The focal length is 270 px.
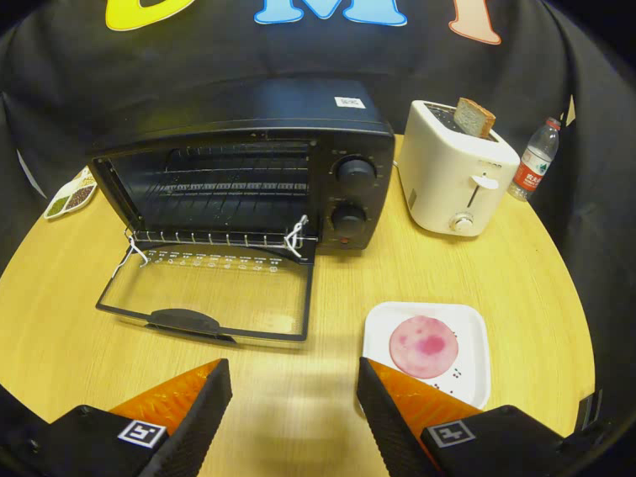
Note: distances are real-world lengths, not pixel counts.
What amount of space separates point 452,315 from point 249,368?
0.238 meters

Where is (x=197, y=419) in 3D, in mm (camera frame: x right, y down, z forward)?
(-45, 79, 73)

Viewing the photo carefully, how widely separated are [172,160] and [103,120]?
1.359 ft

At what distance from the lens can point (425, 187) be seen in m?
0.345

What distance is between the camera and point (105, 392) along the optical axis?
0.584 ft

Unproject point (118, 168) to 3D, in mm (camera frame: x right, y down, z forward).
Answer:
(-234, -101, 247)

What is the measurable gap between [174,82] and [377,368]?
2.361 feet

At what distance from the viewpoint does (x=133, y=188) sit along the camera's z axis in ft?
0.956

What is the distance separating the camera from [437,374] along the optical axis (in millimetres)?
229

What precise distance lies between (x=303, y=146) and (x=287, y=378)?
0.250 m

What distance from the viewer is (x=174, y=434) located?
2.22 inches

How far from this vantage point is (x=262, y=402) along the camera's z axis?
206 mm

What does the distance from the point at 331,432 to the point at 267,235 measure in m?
0.260

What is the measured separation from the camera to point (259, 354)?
0.813 ft

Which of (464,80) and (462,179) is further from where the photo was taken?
(464,80)

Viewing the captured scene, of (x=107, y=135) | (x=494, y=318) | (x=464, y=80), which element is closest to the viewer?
(x=107, y=135)

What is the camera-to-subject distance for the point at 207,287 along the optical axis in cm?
30.8

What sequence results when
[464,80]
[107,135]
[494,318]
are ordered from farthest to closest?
1. [464,80]
2. [494,318]
3. [107,135]

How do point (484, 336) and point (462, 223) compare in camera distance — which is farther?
point (462, 223)

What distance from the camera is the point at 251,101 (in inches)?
10.46

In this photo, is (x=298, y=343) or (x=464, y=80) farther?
(x=464, y=80)

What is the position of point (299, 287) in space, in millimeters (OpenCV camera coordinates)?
(-21, 67, 319)

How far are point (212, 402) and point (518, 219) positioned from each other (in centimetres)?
60.8
